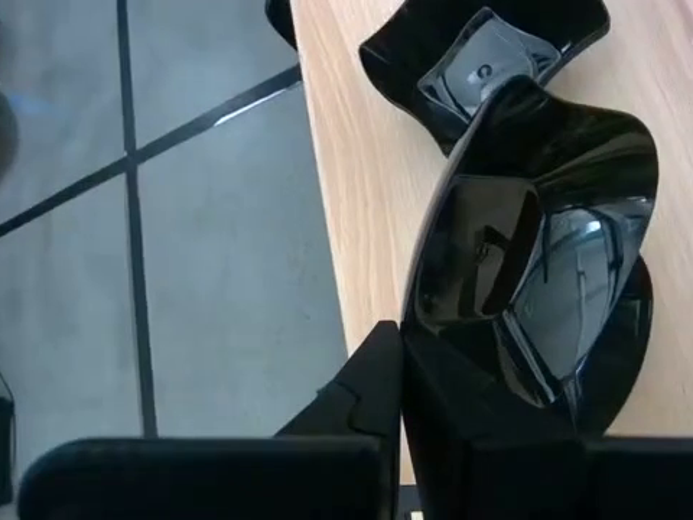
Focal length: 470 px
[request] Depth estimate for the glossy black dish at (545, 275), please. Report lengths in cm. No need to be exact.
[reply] 12 centimetres
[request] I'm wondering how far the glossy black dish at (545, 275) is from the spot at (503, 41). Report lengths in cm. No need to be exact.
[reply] 14 centimetres
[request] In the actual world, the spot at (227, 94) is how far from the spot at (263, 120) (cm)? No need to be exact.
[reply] 24 centimetres
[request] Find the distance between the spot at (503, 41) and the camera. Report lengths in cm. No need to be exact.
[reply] 21 centimetres
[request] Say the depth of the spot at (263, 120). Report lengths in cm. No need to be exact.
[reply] 163 centimetres
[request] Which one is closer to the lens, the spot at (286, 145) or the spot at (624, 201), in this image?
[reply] the spot at (624, 201)
